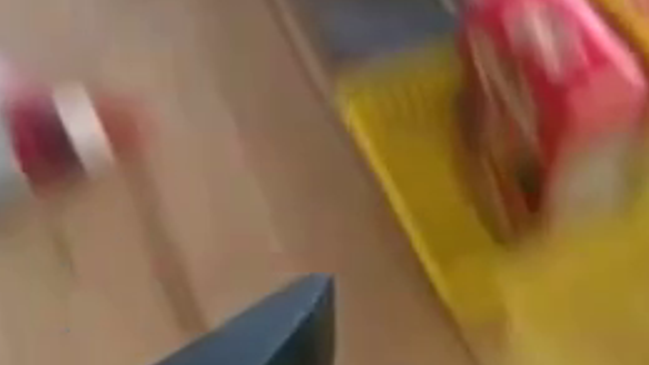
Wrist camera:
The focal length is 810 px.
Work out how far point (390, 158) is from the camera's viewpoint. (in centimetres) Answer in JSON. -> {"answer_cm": 40.3}
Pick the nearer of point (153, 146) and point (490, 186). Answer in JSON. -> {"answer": "point (490, 186)"}
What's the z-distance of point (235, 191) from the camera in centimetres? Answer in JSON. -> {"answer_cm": 40.6}
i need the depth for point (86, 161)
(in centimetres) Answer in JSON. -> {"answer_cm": 40.5}
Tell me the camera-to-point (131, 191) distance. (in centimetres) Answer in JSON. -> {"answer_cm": 41.1}
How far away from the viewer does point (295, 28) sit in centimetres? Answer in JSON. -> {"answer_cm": 46.4}
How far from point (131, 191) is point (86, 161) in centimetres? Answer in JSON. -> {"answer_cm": 2.4}
